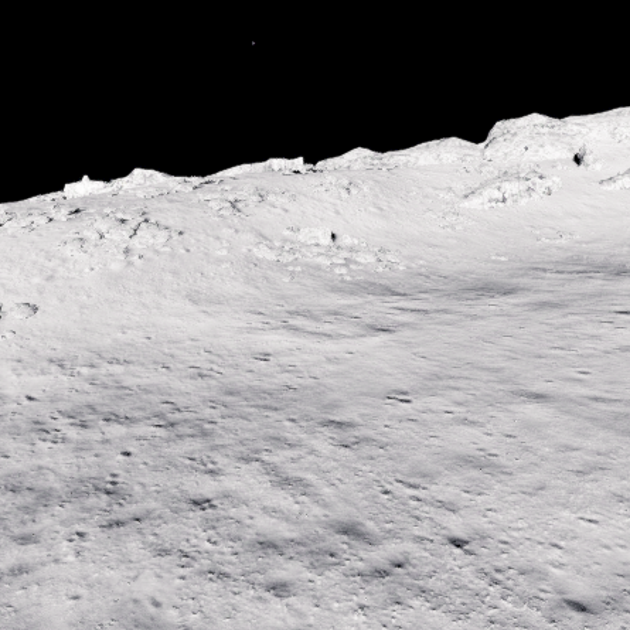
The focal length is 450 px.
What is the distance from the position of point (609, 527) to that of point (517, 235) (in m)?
33.9

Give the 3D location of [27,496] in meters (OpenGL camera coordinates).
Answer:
(-7.07, -4.50, -11.15)

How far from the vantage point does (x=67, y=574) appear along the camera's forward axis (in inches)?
339

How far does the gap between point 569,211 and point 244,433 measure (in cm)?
4193

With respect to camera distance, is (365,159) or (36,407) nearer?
(36,407)

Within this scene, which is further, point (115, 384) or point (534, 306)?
point (534, 306)

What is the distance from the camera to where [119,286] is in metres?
27.6

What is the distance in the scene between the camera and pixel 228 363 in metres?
18.6

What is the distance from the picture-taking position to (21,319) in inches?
957

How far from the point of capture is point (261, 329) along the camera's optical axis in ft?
73.1

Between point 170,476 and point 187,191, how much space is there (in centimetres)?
3674

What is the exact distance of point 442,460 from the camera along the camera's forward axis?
37.0ft

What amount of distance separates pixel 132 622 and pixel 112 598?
0.76 m

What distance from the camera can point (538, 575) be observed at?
25.9 ft

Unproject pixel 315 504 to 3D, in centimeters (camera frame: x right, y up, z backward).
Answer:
(1, -436, -1006)

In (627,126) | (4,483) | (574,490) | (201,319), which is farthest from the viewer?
(627,126)

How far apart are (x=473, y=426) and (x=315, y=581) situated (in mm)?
6755

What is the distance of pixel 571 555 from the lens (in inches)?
326

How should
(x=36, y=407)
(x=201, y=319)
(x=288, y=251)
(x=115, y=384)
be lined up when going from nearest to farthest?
(x=36, y=407), (x=115, y=384), (x=201, y=319), (x=288, y=251)

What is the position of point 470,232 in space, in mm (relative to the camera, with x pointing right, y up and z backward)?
(13457, 6935, -39126)

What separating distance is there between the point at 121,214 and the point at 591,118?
65.0 metres

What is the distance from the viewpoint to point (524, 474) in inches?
416

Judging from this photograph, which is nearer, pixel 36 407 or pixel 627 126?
pixel 36 407
